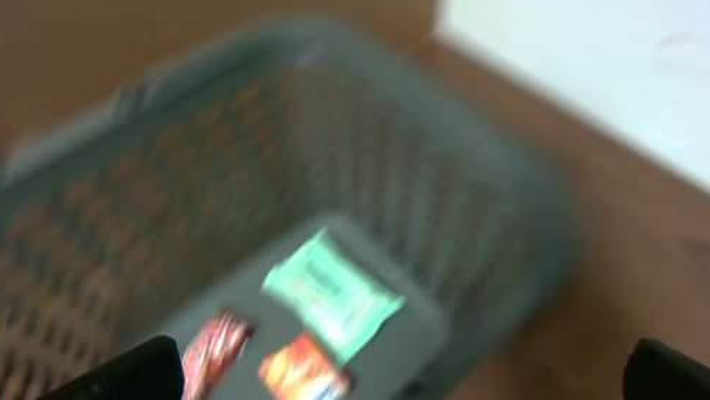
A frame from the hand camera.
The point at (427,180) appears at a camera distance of 37.6 centimeters.
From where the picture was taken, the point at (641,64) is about 55.9 centimeters away.
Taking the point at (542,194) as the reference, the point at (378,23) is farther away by 40.6 centimeters.
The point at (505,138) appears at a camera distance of 29.8 centimeters.
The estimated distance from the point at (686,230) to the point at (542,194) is 41.8 centimeters.
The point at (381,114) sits 37.5 centimeters from the camera.
